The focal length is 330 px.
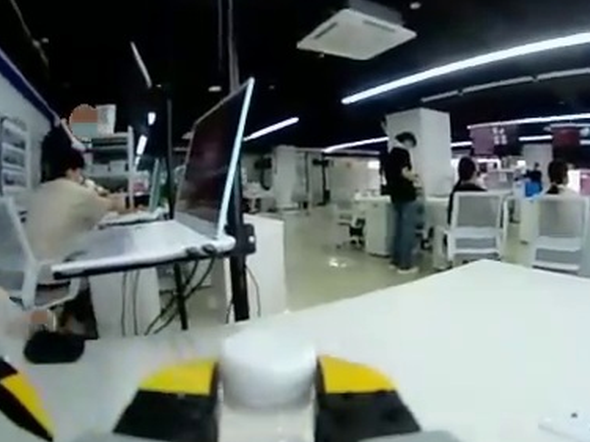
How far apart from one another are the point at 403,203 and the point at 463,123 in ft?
9.951

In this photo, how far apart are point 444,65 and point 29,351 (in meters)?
4.683

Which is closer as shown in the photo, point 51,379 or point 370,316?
point 51,379

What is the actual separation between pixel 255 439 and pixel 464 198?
2.608 m

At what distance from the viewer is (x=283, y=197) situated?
544.5cm

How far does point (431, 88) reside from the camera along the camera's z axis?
4.982 m

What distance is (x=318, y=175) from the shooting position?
5586 mm

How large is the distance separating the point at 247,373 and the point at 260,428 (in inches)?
9.17

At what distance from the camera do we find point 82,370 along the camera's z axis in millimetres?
336

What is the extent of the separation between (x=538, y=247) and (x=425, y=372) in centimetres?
215.8

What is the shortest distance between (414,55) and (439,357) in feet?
14.027

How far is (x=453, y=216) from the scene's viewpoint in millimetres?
2470

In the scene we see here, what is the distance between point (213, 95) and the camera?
4.826 m

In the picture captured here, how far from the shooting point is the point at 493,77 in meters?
4.175

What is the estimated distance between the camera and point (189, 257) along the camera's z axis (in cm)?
43.1

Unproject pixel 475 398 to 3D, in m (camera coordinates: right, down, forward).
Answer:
(0.205, 0.195, 0.286)

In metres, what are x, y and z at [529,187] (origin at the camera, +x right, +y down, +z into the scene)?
(2.914, -0.388, 3.307)

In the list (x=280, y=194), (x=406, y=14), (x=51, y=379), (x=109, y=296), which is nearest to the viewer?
(x=51, y=379)

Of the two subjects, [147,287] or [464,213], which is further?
[464,213]

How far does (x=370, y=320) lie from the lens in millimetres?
537

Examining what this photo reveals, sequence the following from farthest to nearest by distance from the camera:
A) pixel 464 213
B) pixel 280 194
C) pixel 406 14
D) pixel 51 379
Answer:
pixel 280 194
pixel 406 14
pixel 464 213
pixel 51 379

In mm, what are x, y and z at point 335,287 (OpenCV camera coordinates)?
(393, 624, 3069)

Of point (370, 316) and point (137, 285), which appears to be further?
point (137, 285)
